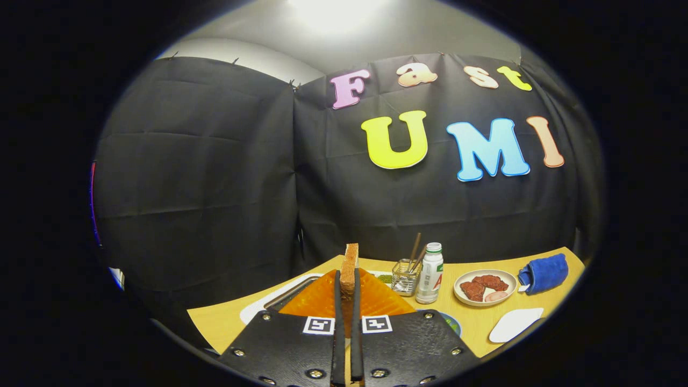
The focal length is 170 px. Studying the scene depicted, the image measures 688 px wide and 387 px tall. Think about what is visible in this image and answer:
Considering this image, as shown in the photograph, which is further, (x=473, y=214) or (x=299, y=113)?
(x=299, y=113)

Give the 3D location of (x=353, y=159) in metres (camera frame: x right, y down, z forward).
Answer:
(0.022, -0.201, 0.837)

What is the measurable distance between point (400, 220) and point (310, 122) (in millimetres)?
834

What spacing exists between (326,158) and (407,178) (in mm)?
447

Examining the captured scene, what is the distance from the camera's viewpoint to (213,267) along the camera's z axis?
21.80 inches

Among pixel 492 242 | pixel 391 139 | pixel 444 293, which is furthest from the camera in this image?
pixel 391 139

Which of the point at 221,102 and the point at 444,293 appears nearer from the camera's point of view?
the point at 444,293

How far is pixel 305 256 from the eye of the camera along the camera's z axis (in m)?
1.010

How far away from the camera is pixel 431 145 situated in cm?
66.3

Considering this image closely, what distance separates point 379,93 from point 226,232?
3.721 feet

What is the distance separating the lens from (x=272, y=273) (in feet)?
2.652

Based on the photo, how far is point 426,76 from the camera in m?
0.632

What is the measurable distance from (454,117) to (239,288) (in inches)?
55.91

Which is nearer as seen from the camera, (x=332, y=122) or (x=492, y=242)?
(x=492, y=242)

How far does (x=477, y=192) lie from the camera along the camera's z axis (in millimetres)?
565

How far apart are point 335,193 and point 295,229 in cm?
35.8

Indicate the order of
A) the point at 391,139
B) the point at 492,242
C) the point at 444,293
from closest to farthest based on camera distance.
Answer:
the point at 444,293 → the point at 492,242 → the point at 391,139

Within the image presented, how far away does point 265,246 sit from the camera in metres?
0.809

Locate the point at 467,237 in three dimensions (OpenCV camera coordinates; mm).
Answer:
(496, 204, 578)

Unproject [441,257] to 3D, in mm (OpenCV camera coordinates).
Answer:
(218, 168, 343)

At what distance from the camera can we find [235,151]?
708mm

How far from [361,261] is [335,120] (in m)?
0.870

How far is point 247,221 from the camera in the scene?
746 millimetres
